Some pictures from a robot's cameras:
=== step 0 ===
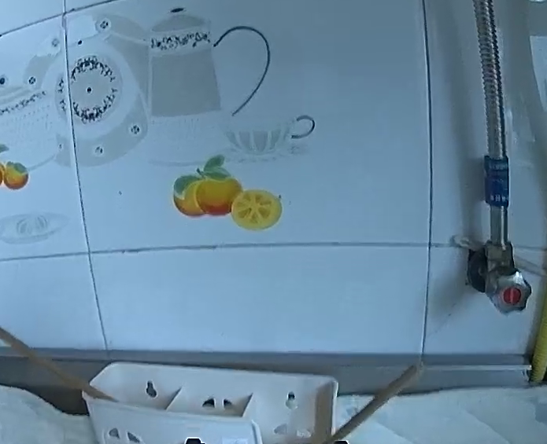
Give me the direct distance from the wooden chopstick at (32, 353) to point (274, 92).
38.7 cm
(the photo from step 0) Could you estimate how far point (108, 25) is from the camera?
42.4 cm
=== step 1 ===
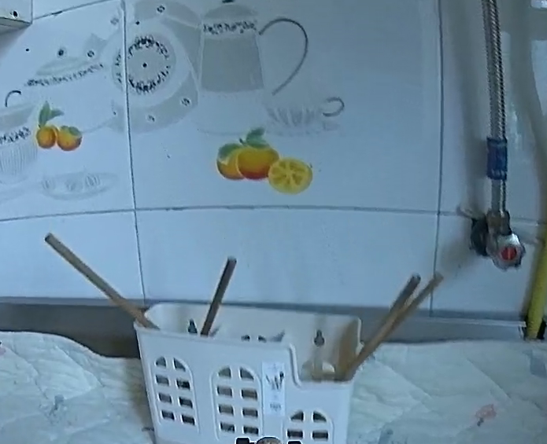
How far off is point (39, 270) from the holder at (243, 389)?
34.6 cm
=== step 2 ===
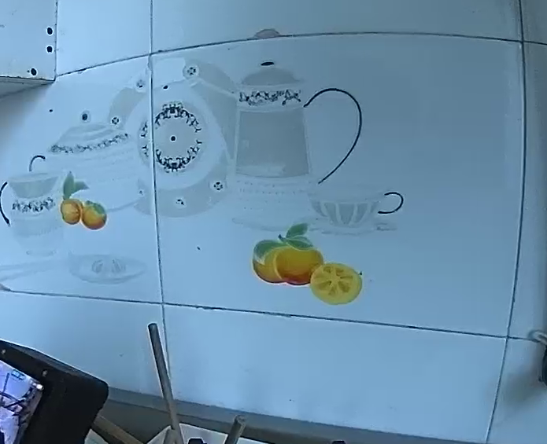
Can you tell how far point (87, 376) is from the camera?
21.2 cm
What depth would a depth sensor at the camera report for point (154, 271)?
47.8 cm
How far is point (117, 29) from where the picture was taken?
45.4 cm
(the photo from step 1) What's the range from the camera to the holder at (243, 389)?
39.1 cm
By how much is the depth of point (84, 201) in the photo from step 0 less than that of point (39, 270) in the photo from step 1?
11.5 cm
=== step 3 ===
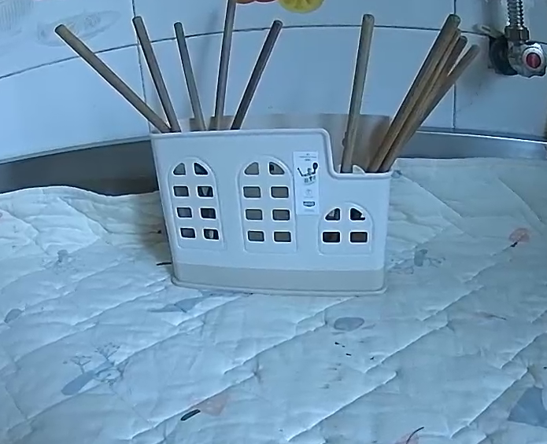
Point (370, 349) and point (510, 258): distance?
21.7 cm
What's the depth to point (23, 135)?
55.0 cm
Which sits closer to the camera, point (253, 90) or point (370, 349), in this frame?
point (370, 349)
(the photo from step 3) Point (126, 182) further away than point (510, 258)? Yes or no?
yes
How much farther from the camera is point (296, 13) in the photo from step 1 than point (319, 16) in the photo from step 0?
7.3 cm
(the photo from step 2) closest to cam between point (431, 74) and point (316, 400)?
point (431, 74)
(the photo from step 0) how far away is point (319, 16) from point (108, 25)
19.5 cm
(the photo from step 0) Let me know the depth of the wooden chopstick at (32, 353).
49.3 cm
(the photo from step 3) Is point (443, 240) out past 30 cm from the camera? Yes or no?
yes
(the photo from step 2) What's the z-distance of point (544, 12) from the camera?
33.3 cm
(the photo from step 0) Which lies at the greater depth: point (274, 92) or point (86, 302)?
point (86, 302)
